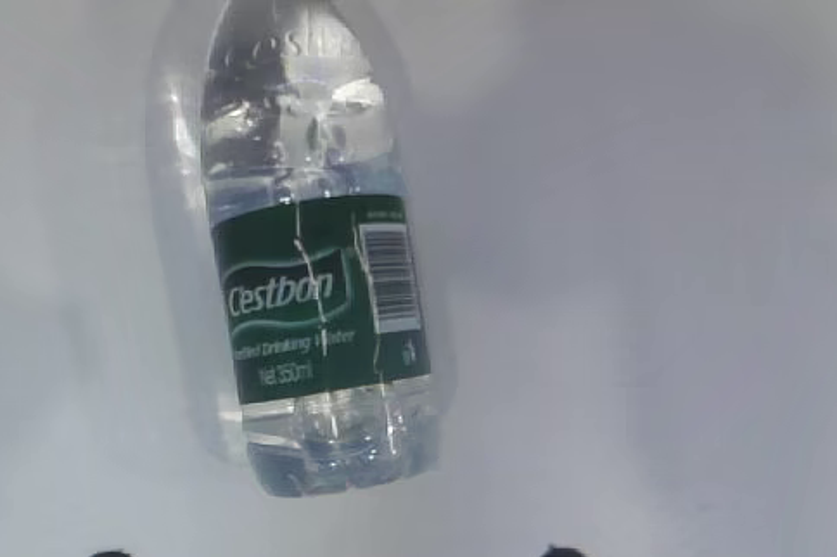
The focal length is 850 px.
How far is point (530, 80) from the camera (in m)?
0.296
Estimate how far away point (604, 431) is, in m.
0.300
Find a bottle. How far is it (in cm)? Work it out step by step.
Location: (305, 189)
Opposite edges: (217, 256), (407, 229)
Span in the image = √((407 - 217)² + (256 - 229)²) = 192 px
Actual span ≈ 5.6 cm
Depth = focal length × actual span / span in the image = 850 × 5.6 / 192 = 24.8 cm
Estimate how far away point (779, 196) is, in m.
0.304
